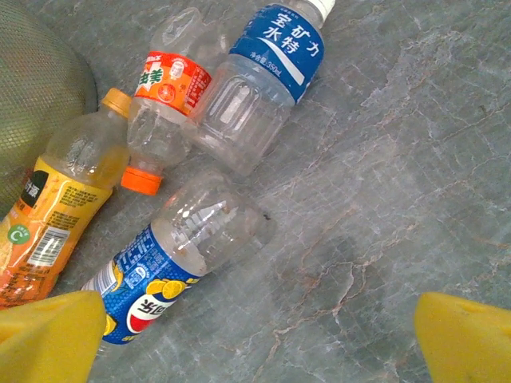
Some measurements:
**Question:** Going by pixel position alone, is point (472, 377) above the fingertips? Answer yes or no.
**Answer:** No.

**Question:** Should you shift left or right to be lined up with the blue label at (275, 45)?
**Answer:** Right, I think.

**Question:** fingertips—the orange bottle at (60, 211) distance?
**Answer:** The fingertips are 8.8 inches from the orange bottle at (60, 211).

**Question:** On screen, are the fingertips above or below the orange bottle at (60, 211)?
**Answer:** The fingertips appear below the orange bottle at (60, 211) in the picture.

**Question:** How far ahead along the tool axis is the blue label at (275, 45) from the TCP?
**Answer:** Looks like 6.8 inches.

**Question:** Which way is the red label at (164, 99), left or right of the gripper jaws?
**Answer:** Should be left.

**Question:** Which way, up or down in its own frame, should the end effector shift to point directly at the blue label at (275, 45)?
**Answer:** For pointing at the blue label at (275, 45), the required vertical shift in the gripper's own frame is up.

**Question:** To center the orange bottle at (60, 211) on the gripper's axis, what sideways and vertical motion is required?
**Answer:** The in-plane displacement from the gripper axis to the orange bottle at (60, 211) amounts to 6.3 inches left and 2.0 inches down.

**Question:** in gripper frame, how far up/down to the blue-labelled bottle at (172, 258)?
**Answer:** The gripper's vertical error to the blue-labelled bottle at (172, 258), expressed in its own frame, is 2.4 inches down.

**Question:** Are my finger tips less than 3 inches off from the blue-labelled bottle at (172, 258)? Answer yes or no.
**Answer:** No

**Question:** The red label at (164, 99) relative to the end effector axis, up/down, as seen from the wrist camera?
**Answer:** Target offset 1.2 inches up.

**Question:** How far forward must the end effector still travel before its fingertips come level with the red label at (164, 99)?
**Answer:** 7.0 inches from the fingertips.

